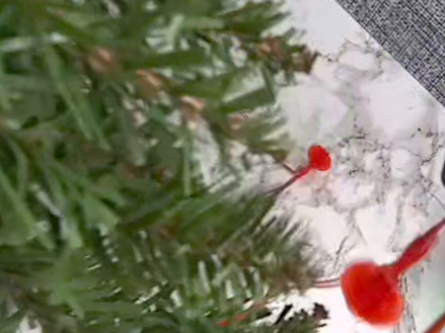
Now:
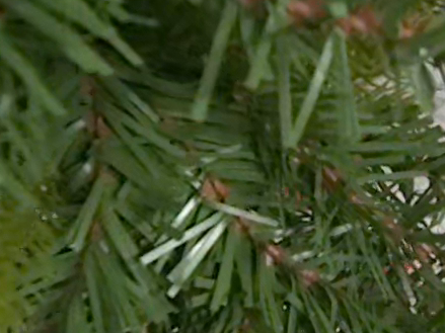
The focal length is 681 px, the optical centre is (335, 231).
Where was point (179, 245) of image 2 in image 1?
out of view
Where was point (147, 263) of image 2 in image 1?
out of view
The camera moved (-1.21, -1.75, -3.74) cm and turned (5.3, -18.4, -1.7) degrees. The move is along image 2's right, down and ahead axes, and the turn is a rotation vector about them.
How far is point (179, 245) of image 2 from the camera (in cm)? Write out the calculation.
In image 1: out of view, so can't triangulate
Estimated depth ≈ 14.4 cm
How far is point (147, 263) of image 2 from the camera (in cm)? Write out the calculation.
In image 1: out of view, so can't triangulate
Estimated depth ≈ 14.2 cm
